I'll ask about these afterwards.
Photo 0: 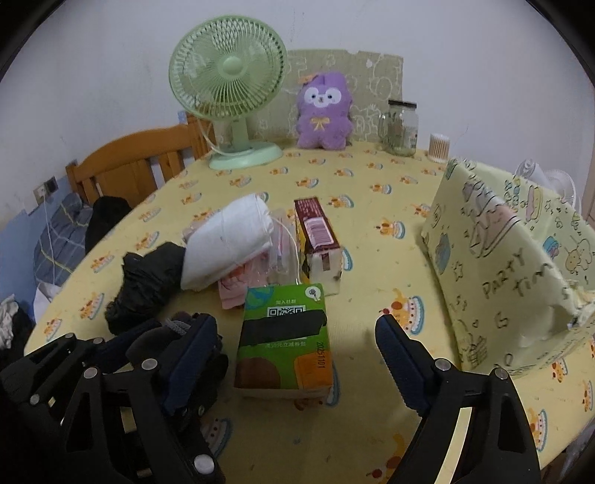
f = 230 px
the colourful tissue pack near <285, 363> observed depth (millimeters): 111
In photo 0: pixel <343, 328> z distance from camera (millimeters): 153
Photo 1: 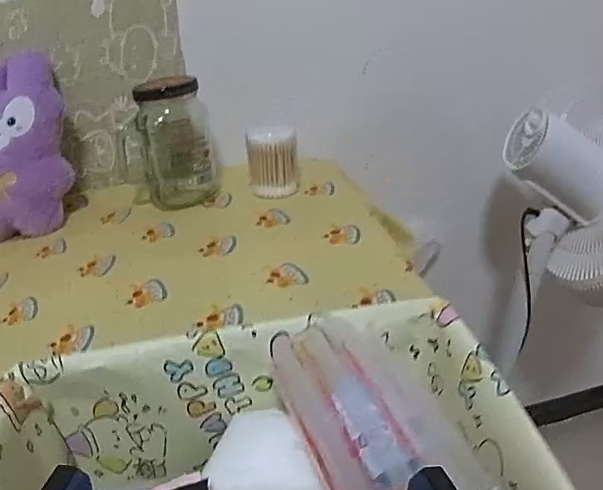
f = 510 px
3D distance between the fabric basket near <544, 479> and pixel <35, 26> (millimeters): 662
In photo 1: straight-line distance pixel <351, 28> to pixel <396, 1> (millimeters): 76
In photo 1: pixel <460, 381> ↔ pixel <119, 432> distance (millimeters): 148
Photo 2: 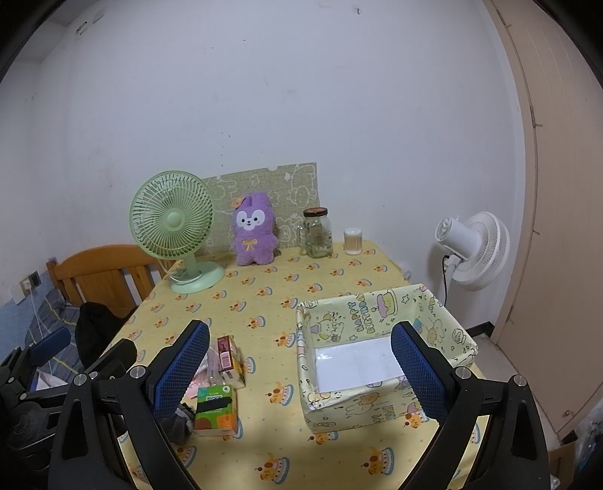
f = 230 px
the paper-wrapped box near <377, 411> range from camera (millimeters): 199
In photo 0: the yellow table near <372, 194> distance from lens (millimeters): 313
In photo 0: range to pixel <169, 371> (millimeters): 64
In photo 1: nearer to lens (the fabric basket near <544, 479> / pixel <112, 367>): fabric basket near <544, 479>
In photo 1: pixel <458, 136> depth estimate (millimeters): 727
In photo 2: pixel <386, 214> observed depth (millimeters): 773
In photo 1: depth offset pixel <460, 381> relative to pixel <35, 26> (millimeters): -343
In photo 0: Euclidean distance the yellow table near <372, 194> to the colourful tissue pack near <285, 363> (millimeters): 275
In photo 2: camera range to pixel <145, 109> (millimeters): 569
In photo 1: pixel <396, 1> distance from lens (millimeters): 621
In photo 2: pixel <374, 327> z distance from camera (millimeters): 332
